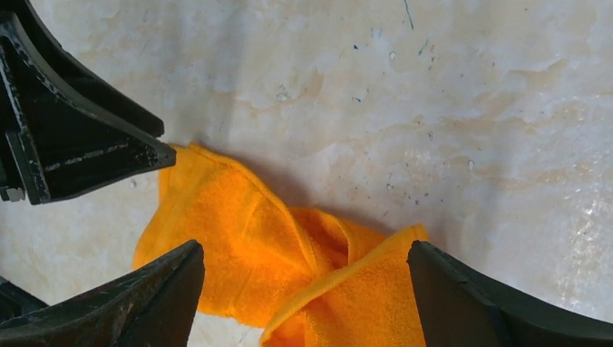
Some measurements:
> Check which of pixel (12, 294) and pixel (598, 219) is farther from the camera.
Pixel (12, 294)
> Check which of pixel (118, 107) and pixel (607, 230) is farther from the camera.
Pixel (118, 107)
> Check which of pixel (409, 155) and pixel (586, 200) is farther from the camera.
Pixel (409, 155)
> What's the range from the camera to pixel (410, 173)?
248 millimeters
